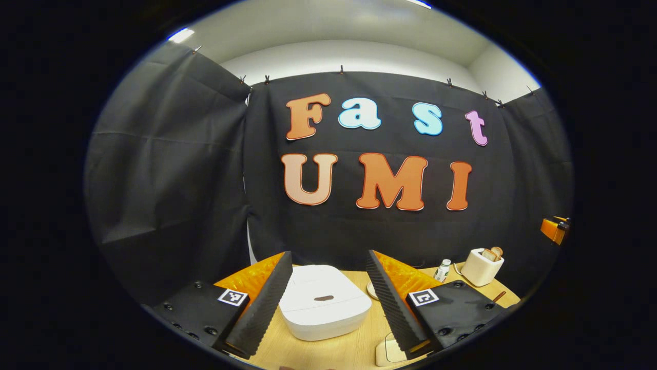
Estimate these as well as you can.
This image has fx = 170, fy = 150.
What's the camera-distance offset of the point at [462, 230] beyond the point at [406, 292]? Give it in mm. 627 millimeters
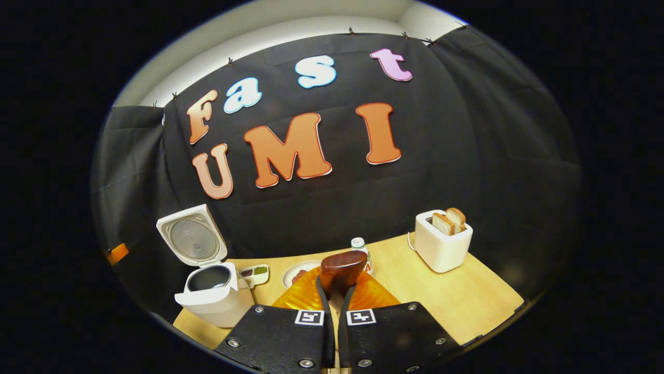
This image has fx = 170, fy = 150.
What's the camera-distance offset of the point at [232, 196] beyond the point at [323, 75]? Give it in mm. 158 millimeters
